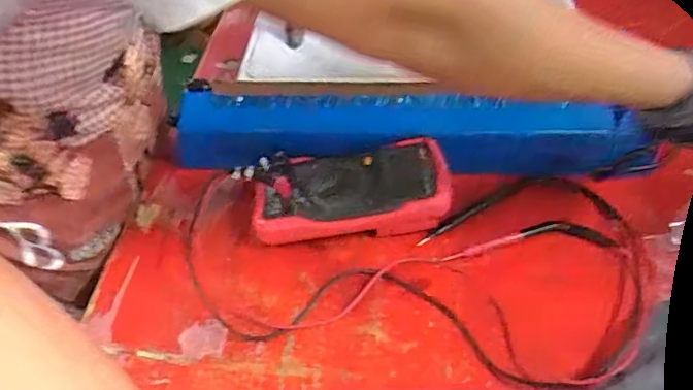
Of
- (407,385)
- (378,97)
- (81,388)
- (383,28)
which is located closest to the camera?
(81,388)

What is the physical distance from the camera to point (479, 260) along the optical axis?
571mm

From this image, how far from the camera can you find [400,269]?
1.850ft

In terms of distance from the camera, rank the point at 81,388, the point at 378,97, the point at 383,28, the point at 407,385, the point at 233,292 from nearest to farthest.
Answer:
the point at 81,388 → the point at 383,28 → the point at 407,385 → the point at 233,292 → the point at 378,97

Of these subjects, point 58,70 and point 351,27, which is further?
point 58,70

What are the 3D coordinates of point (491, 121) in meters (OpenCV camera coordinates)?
(0.151, -0.077, 0.606)

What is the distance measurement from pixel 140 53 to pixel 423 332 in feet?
1.367

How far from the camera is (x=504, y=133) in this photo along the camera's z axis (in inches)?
24.21

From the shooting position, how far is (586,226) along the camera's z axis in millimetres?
589

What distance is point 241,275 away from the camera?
574mm

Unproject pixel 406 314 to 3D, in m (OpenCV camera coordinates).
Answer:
(0.056, 0.110, 0.535)

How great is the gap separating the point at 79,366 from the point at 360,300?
288mm

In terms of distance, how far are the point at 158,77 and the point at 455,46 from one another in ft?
1.401

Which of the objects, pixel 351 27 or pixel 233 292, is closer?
pixel 351 27

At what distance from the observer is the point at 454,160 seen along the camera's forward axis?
25.48 inches

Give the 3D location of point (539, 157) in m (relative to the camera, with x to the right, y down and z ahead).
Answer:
(0.211, -0.041, 0.633)

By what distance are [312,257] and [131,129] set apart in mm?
230

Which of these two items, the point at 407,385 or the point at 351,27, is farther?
the point at 407,385

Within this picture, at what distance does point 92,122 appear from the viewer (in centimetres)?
55.8

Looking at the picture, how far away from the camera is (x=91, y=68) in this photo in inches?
20.57

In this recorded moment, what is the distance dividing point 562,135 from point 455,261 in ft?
0.593

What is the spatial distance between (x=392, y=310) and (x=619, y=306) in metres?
0.208

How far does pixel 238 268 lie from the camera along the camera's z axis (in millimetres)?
581
